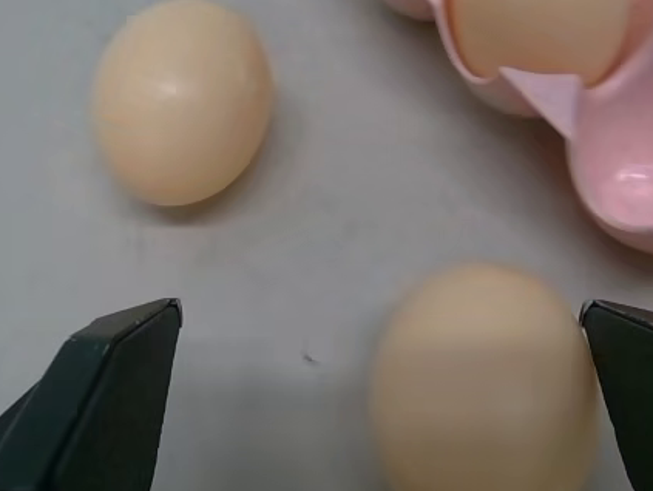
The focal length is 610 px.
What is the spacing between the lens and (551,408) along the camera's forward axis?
0.289 ft

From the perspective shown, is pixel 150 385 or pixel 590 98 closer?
pixel 150 385

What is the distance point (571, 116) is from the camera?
0.396 ft

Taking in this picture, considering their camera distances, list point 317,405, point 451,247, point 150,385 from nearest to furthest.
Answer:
point 150,385 < point 317,405 < point 451,247

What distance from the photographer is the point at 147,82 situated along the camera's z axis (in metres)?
0.123

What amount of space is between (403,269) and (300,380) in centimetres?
3.5

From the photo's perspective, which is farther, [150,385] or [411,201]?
[411,201]

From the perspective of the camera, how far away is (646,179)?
13.2 cm

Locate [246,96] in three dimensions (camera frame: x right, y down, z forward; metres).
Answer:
(-0.017, -0.032, 0.133)

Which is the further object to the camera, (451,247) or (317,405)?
(451,247)

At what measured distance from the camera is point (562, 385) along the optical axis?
90mm

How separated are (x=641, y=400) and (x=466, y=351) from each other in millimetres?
24

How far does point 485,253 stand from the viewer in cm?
13.9

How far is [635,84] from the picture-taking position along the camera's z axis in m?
0.132

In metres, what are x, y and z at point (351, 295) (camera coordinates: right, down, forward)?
(0.005, 0.011, 0.133)

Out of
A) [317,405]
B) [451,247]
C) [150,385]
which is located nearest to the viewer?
[150,385]

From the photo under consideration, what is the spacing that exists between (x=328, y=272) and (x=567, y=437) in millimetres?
64

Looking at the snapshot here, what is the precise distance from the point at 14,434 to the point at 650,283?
12.9 cm

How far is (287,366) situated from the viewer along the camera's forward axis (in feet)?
0.404

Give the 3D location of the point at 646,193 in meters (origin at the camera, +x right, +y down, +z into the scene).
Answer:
(0.068, -0.011, 0.131)

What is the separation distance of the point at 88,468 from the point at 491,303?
0.205 feet

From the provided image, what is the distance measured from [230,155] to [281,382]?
0.163 feet

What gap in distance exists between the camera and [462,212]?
0.145m
